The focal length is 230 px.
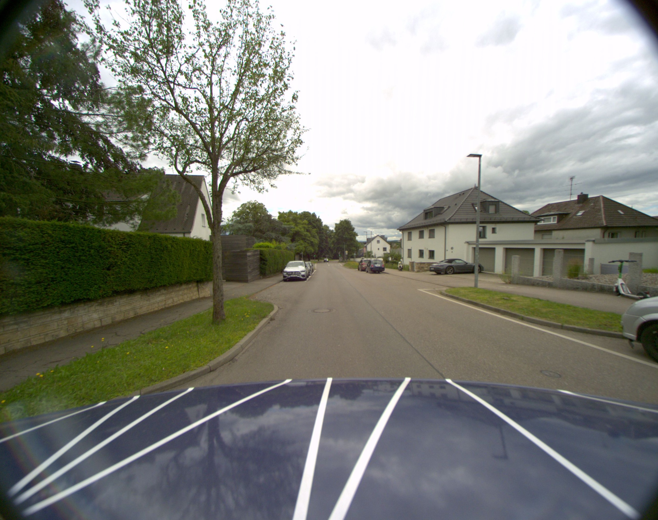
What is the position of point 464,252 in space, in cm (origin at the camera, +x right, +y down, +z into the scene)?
(1563, -124, 2689)

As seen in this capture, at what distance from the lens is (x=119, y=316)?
6.20 metres

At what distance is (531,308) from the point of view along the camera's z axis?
7050mm

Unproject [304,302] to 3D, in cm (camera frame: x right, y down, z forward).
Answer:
(-104, 161, 939)

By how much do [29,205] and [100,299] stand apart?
2.89 m

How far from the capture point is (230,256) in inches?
636

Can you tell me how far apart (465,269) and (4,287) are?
2292cm

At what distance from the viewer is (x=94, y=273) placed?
5.15 meters

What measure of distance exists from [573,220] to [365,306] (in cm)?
3865

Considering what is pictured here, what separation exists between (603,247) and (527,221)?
16078 millimetres

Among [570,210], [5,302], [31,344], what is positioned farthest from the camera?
[570,210]

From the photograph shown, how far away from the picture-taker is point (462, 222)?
26104mm

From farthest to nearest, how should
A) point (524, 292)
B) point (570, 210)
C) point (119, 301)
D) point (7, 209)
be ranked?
point (570, 210) → point (524, 292) → point (119, 301) → point (7, 209)

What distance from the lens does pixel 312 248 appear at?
67969mm

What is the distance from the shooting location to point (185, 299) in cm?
907

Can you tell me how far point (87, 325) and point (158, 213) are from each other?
7.36 metres

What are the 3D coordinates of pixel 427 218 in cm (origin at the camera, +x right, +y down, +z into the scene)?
(1426, -645, 3399)

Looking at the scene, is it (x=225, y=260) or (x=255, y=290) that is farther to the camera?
(x=225, y=260)

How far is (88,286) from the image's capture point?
199 inches

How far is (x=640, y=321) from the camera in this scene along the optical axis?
336 cm

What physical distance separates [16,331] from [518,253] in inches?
952

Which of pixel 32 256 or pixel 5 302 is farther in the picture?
pixel 32 256

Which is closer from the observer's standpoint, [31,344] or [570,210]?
[31,344]
